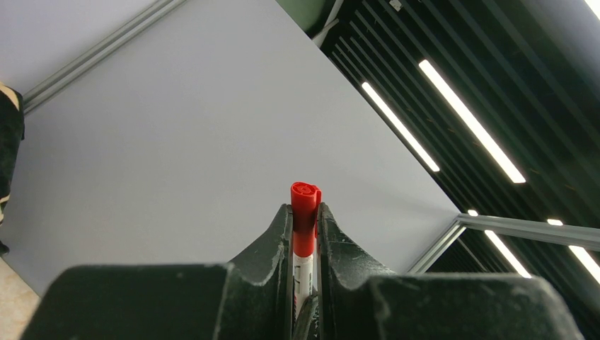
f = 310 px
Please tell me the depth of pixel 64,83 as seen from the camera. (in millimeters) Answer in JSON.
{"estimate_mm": 775}

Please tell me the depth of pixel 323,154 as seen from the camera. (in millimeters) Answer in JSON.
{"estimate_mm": 880}

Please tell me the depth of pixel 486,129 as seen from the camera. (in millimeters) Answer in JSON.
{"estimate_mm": 2289}

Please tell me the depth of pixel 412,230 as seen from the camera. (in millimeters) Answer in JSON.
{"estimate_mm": 907}

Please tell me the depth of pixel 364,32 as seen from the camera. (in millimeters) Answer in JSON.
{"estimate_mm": 2637}

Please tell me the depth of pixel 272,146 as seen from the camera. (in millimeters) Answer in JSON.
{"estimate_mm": 860}

